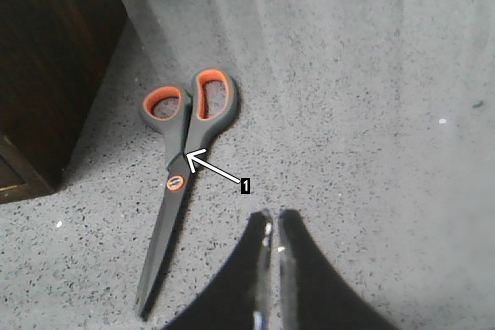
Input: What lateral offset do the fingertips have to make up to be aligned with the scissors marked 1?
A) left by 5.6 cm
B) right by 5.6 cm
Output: A
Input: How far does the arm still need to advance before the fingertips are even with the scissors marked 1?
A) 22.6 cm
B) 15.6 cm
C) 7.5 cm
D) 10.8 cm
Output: B
